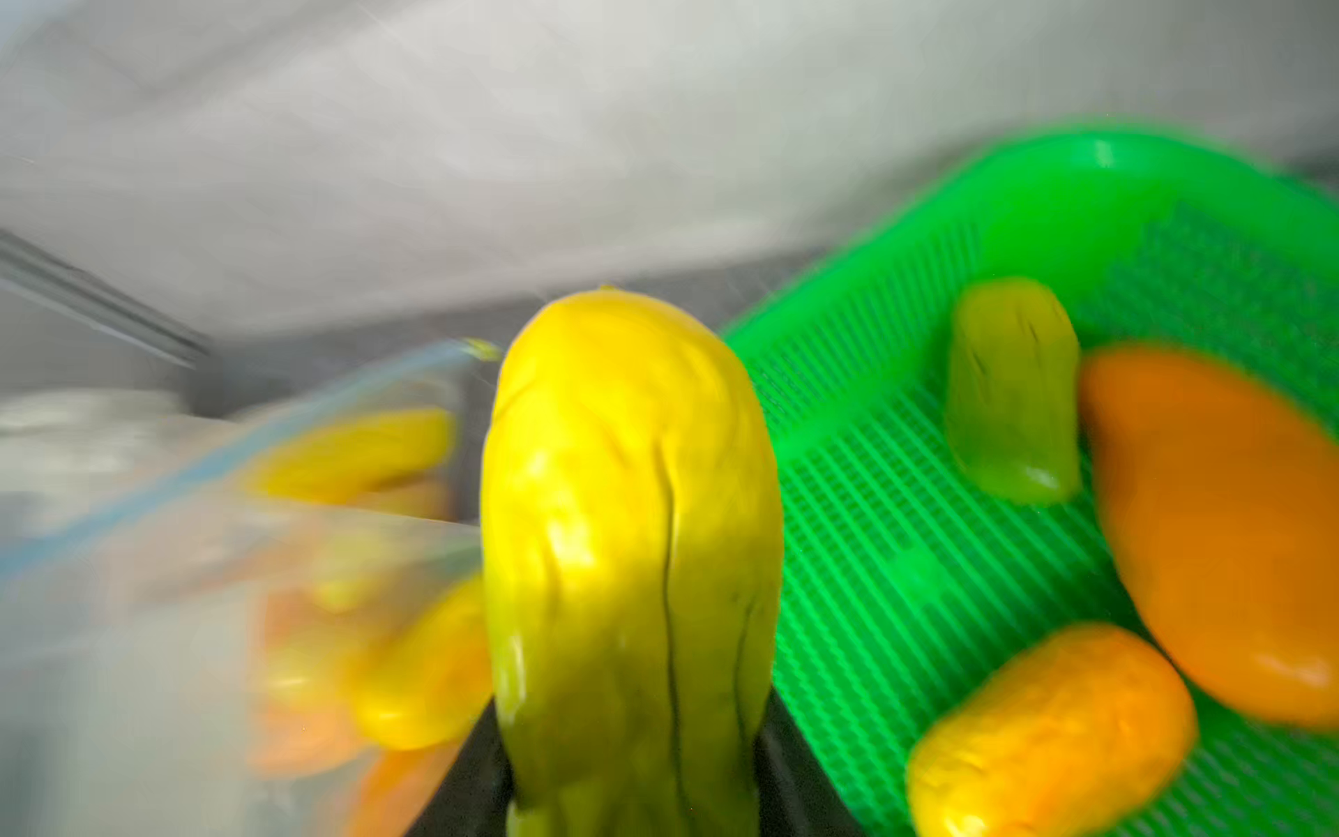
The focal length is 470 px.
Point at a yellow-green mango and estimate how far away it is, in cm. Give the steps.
Location: (629, 544)
Edges: (484, 562), (782, 562)
Size in the image = 782 − 484 = 298 px
True size ≈ 4.7 cm
Depth = focal length × true size / size in the image = 470 × 4.7 / 298 = 7.4 cm
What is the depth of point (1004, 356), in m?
0.242
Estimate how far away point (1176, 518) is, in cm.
19.1
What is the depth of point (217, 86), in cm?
31.7
